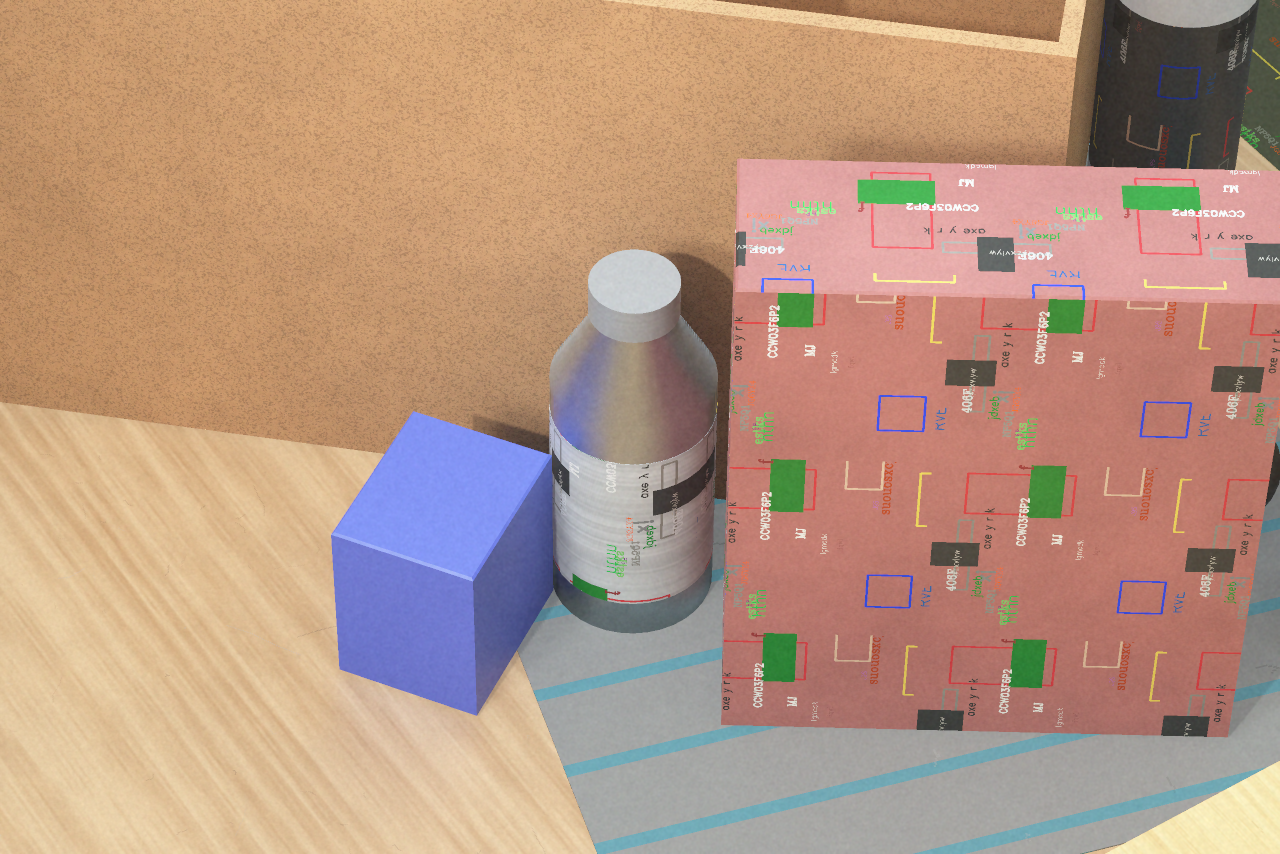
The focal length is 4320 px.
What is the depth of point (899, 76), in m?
1.364
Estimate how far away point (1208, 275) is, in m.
1.304
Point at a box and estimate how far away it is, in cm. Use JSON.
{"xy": [996, 444], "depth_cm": 134.3}
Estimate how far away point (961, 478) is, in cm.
135.4
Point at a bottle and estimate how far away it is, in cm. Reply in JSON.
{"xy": [633, 452], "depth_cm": 140.7}
